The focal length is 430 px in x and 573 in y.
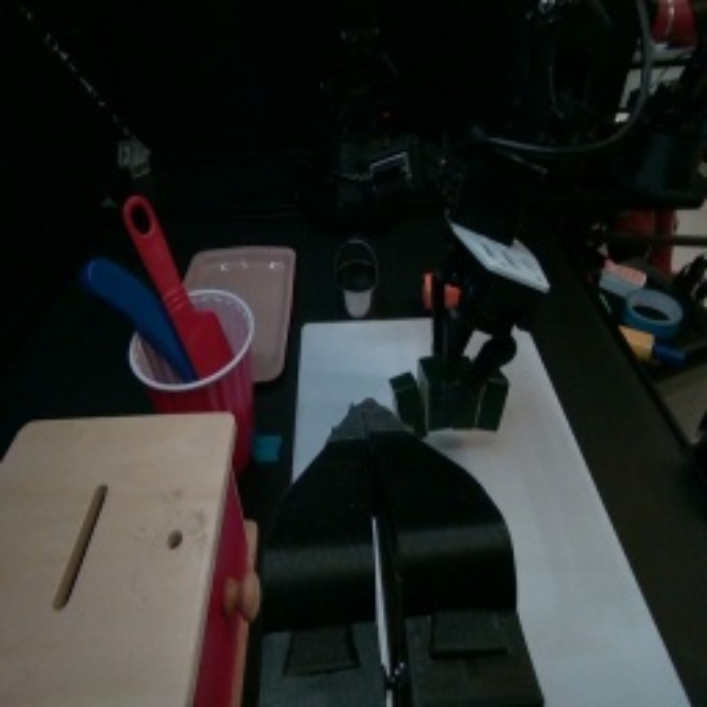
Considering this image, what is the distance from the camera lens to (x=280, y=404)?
15.61 inches

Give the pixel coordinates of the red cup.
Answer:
(214, 412)

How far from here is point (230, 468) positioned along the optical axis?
0.235 metres

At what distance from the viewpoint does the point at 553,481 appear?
333mm

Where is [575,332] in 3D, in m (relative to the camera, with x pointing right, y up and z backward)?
(0.233, 0.018, -0.449)

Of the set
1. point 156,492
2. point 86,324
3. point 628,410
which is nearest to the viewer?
point 156,492

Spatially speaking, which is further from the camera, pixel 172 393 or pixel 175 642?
pixel 172 393

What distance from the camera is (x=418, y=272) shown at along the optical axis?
532 millimetres

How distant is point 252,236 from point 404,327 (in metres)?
0.270

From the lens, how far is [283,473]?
34.8cm

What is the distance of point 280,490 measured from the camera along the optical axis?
1.110 feet

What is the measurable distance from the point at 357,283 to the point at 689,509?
322 mm

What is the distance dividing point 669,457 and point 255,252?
46.8cm

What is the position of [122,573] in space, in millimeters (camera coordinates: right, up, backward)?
(-106, -75, -193)

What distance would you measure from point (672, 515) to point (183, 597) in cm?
33.6

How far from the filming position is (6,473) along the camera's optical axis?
230 millimetres

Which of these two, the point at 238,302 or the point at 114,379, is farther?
the point at 114,379

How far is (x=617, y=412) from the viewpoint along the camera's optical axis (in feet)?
1.235

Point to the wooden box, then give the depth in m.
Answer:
(111,542), 0.202 m
